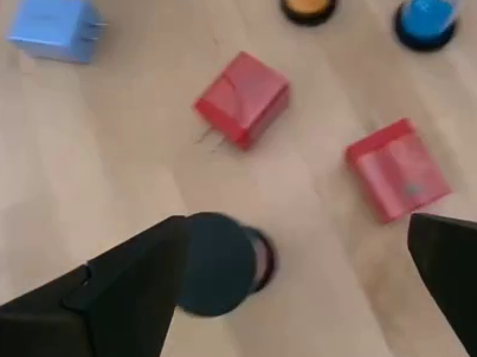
Query: To reach the dark round cap at column 219, row 270, which vertical direction in the picture must the red charger block at column 243, row 99 travel? Format: JSON
Result: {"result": "down"}
Query: Compared with the dark round cap at column 219, row 270, which side is the blue plug block at column 57, row 27 on in the image, left or right? Format: JSON
Result: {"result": "left"}
Query: Which direction, right or left, gets the blue plug block at column 57, row 27 over to the red charger block at column 243, row 99? Format: JSON
Result: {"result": "right"}
Query: To reach where the blue plug block at column 57, row 27 sits, must the dark round cap at column 219, row 270 move closer to the camera or farther from the camera? Format: JSON
Result: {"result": "farther"}
Query: depth check: moving the dark round cap at column 219, row 270 to the red charger block at column 243, row 99, does it go closer to the camera or farther from it? Format: JSON
Result: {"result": "farther"}
Query: Which direction on screen, down or up, brings the red charger block at column 243, row 99 to the blue plug block at column 57, row 27? Format: JSON
Result: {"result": "up"}
